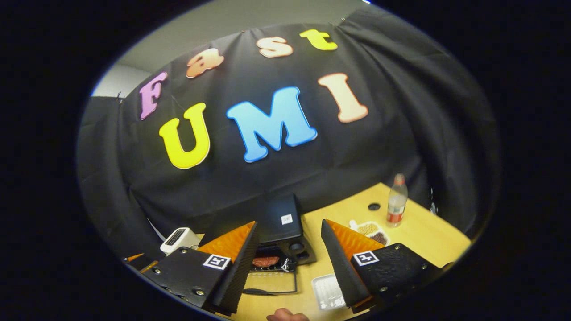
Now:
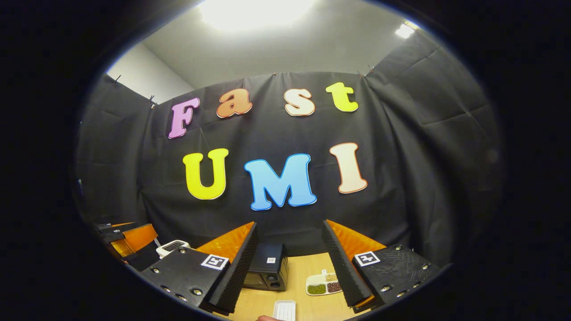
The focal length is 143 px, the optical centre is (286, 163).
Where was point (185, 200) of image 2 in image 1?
[173, 177]
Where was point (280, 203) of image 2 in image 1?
[277, 146]
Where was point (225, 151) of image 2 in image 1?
[202, 105]
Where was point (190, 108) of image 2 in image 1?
[157, 83]
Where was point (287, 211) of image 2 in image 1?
[288, 154]
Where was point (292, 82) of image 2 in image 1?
[263, 34]
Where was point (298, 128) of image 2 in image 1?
[279, 67]
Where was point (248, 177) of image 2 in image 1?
[234, 125]
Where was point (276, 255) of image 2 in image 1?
[290, 211]
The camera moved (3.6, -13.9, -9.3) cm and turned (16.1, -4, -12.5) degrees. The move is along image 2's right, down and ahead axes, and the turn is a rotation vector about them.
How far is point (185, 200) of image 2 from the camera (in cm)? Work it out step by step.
In image 1: (173, 177)
Lens distortion: too large to triangulate
Estimated depth ≈ 68.0 cm
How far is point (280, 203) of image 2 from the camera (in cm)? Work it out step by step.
In image 1: (277, 146)
Lens distortion: too large to triangulate
Estimated depth ≈ 69.8 cm
